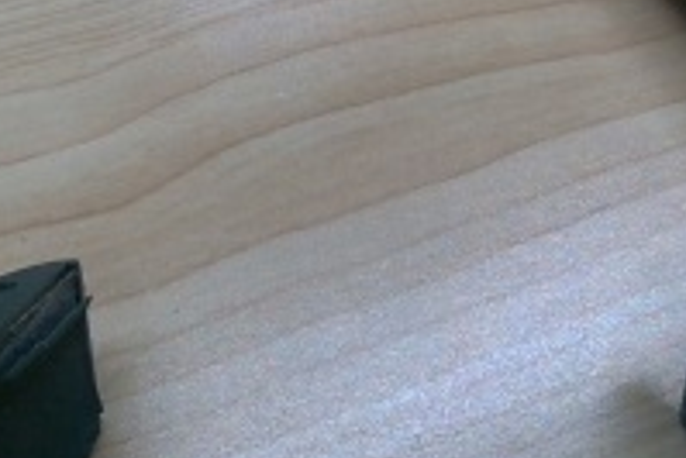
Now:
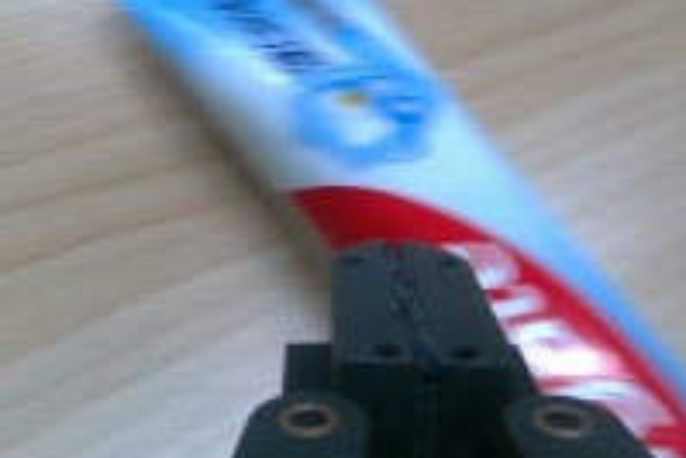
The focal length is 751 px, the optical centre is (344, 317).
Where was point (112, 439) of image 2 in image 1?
[536, 289]
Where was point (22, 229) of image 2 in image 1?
[417, 50]
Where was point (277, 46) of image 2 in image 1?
out of view
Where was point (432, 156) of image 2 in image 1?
out of view
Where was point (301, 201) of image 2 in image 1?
out of view
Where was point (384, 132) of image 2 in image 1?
out of view
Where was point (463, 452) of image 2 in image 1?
on the gripper
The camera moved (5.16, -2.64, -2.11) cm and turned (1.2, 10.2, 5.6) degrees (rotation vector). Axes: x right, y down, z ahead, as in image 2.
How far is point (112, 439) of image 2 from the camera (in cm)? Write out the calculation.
Match in image 1: (536, 289)
Lens distortion: small
Without the rotation = (536, 289) rotated by (-1.2, -10.2, -5.6) degrees = (396, 294)
Shift in x = 396 − 112 = 284 px
Pixels from centre = 396 − 344 = 52 px
Depth = (focal length × move right − pixels from centre × move ahead) ÷ shift = (751 × 5.16 − 52 × (-2.11)) ÷ 284 = (3875.16 − (-109.72)) ÷ 284 = 3984.88 ÷ 284 = 14.0 cm
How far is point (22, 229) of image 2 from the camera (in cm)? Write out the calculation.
Match in image 1: (417, 50)
Lens distortion: small
Without the rotation = (417, 50) rotated by (-1.2, -10.2, -5.6) degrees = (258, 68)
Shift in x = 258 − 22 = 236 px
Pixels from centre = 258 − 344 = -86 px
Depth = (focal length × move right − pixels from centre × move ahead) ÷ shift = (751 × 5.16 − (-86) × (-2.11)) ÷ 236 = (3875.16 − 181.46) ÷ 236 = 3693.7 ÷ 236 = 15.7 cm
